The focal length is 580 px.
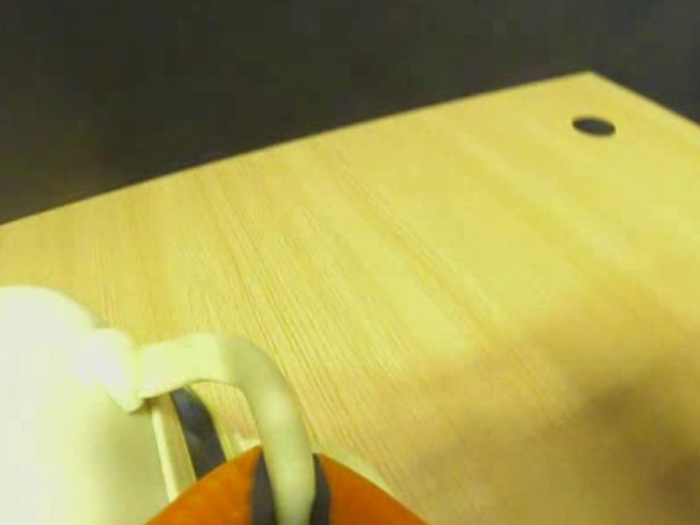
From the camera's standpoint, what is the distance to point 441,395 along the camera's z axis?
37.7 cm

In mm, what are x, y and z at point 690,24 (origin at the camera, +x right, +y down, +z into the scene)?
(555, -410, 705)

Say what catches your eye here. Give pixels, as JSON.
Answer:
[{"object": "suitcase handle", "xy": [279, 425]}, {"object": "wooden table", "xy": [579, 291]}]

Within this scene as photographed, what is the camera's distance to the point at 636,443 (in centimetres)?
32.7

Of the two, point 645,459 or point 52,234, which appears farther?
point 52,234

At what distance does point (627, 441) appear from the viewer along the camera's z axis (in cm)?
32.8

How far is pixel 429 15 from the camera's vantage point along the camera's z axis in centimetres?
56.4

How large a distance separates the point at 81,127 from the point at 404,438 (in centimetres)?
42.2

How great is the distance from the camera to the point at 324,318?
436mm

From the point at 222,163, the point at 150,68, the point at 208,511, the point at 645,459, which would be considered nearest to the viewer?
the point at 208,511

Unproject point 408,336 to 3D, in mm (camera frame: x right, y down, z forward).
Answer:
(44, 63, 418)

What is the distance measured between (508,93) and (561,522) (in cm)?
58.1

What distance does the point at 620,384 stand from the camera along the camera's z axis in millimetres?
364

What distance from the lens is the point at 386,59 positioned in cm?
58.6

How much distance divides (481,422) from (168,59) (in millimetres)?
435

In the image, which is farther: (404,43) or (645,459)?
(404,43)

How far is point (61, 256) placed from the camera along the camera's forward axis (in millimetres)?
494

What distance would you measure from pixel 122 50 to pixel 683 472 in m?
0.582
